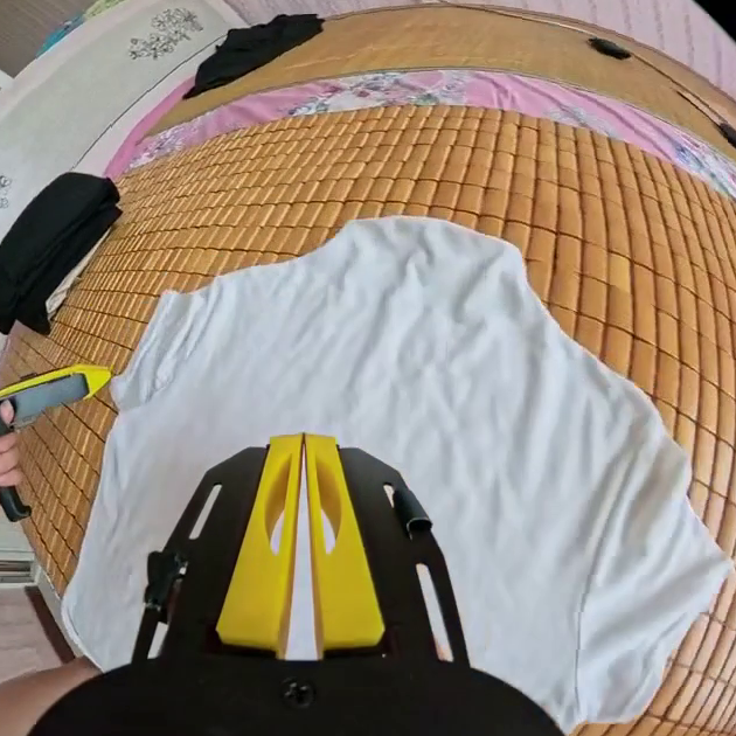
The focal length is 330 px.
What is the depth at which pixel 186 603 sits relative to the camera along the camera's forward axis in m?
0.05

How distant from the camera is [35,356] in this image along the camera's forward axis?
0.46 m

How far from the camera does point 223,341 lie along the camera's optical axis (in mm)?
305

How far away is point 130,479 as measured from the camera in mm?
267

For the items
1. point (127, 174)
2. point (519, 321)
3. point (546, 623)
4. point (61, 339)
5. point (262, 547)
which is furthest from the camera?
point (127, 174)

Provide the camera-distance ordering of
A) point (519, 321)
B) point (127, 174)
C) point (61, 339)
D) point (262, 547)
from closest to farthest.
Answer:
point (262, 547) < point (519, 321) < point (61, 339) < point (127, 174)

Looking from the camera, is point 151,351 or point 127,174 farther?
point 127,174

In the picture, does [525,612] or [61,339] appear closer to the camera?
[525,612]

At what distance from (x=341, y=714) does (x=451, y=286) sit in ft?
0.88

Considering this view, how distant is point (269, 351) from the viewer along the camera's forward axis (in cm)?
28.6

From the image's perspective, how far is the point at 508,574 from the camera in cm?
17.0

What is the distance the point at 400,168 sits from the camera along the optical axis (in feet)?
1.13

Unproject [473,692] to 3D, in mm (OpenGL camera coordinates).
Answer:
(22, -52, -37)

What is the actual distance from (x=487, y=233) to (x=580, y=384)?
0.15 metres

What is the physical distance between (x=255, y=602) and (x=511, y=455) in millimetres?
191

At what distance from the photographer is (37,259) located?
0.38 metres

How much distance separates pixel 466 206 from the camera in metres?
0.30

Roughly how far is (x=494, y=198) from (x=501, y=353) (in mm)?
167

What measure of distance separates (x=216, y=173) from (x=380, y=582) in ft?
1.96

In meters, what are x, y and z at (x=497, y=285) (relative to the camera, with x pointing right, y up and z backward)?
(0.100, 0.066, -0.249)

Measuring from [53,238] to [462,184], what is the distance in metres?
0.64

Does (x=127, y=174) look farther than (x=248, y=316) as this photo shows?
Yes

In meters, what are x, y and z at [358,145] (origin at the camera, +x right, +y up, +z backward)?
(0.000, 0.291, -0.390)
